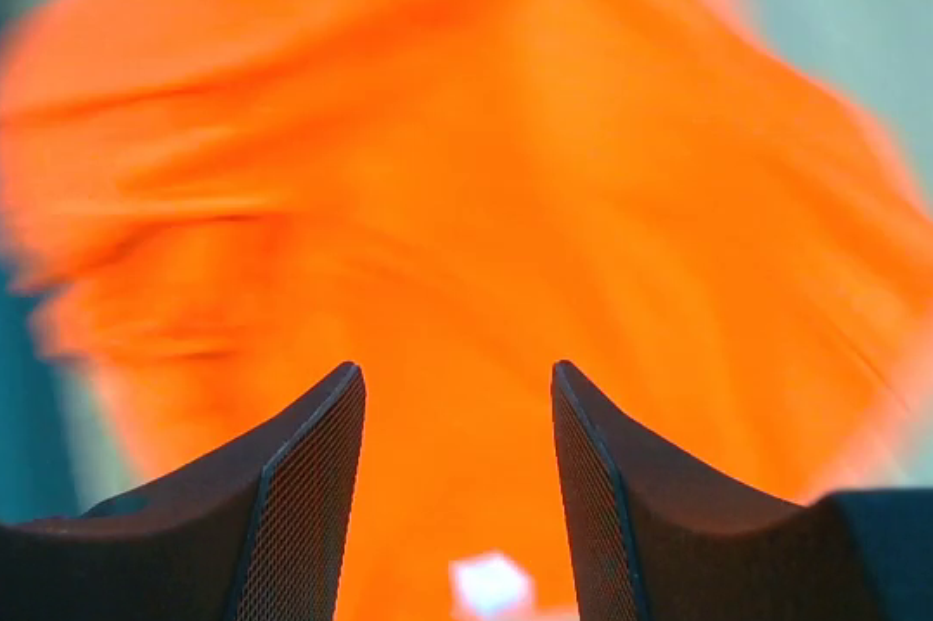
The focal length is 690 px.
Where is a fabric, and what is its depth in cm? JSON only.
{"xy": [454, 132], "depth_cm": 34.3}
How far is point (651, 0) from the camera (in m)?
0.34
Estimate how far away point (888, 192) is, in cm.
31.5
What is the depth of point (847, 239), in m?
0.31
